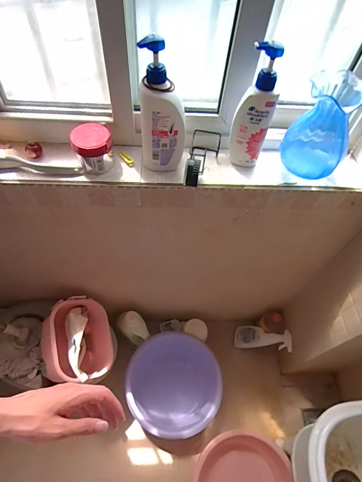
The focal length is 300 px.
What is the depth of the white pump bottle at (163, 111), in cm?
58.7
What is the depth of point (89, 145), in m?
0.611
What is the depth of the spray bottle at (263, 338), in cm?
129.6
